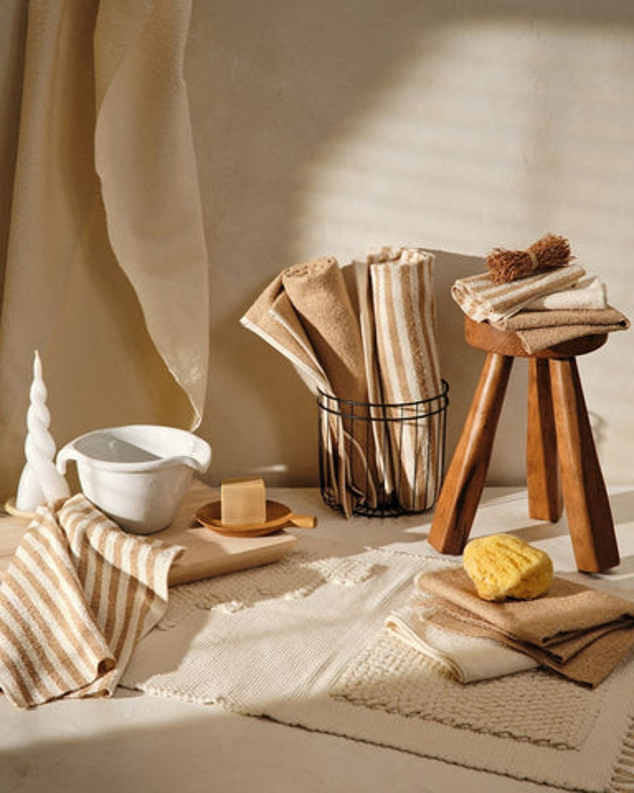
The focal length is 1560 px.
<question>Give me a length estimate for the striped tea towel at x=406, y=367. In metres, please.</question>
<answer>0.45 metres end to end.</answer>
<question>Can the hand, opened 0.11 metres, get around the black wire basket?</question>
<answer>Nope.</answer>
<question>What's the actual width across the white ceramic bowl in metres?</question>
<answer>About 0.23 metres.</answer>
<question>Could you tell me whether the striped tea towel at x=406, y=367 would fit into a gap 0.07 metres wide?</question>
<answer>Nope.</answer>
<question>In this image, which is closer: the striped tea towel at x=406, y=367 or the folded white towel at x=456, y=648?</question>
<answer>The folded white towel is in front.</answer>
